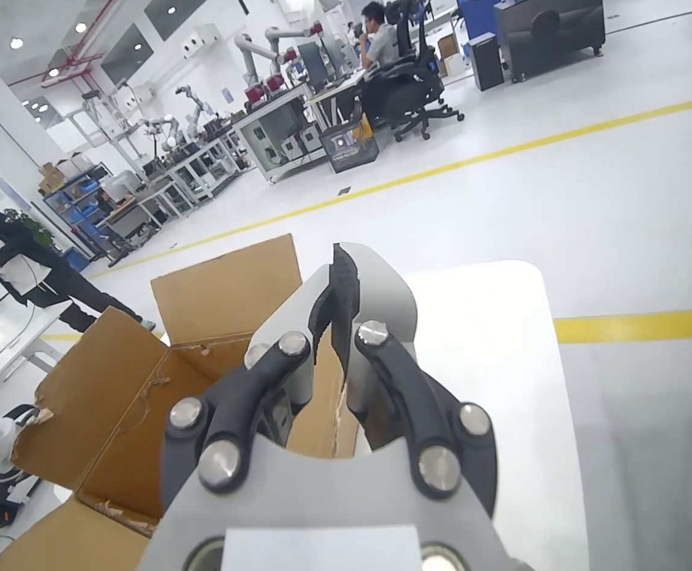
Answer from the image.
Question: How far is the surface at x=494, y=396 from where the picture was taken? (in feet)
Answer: 1.2 feet, roughly.

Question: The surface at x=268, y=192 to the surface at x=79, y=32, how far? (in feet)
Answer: 17.5 feet or so.

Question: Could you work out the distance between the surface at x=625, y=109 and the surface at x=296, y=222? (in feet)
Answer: Around 8.2 feet.

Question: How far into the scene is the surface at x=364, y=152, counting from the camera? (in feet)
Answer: Estimated at 9.3 feet.

